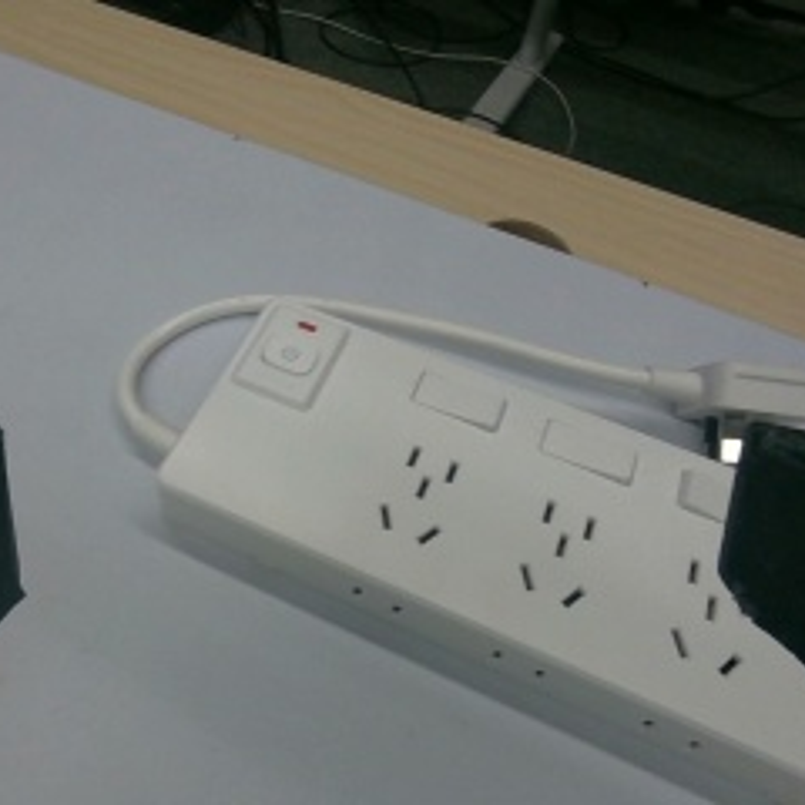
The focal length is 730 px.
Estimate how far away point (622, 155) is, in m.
1.439
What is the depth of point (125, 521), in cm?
24.3
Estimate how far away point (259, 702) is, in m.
0.212
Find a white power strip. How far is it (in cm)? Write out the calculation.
Pixel: (508, 524)
Endpoints: (504, 676), (627, 430)
Size in pixels = √((627 - 504)² + (676 - 430)²) = 275 px
True size ≈ 8.9 cm
Depth = focal length × true size / size in pixels = 730 × 8.9 / 275 = 23.6 cm
